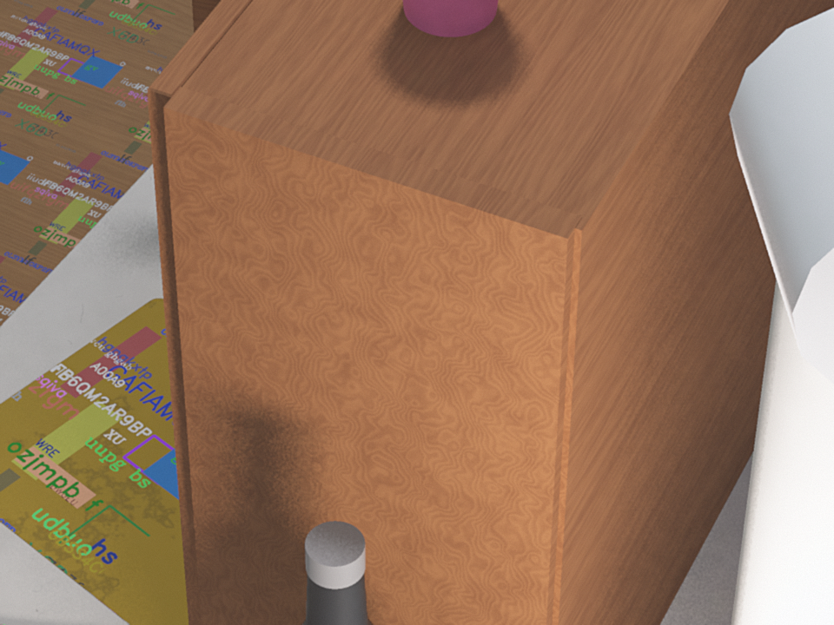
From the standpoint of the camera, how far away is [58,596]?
1.848m

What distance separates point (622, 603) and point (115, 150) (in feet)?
6.289

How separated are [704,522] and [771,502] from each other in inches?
24.21

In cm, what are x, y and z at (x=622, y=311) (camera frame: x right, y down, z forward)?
(10.3, -0.1, 150.0)

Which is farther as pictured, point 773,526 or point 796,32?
point 773,526

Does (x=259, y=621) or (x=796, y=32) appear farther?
(x=259, y=621)

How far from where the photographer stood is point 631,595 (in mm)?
1730

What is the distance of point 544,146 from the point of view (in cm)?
142.3

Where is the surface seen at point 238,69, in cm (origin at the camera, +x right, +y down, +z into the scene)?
(-8.8, -11.9, 146.2)

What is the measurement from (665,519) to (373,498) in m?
0.248

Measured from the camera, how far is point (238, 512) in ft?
5.353

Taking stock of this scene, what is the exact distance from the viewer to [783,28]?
5.357ft

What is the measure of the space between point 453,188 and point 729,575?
1.779 feet

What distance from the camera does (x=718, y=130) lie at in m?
1.569

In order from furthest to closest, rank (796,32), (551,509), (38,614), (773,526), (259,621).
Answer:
(38,614) > (259,621) > (551,509) > (773,526) > (796,32)

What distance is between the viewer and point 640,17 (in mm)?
1492

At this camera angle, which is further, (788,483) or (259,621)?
(259,621)

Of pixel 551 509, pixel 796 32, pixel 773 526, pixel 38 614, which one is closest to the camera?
pixel 796 32

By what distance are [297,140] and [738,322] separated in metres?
0.433

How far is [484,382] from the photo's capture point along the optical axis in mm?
1469

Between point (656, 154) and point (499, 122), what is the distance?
8.4 cm

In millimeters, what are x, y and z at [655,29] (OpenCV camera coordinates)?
(119, -141, 1485)

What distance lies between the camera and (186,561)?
170.1cm
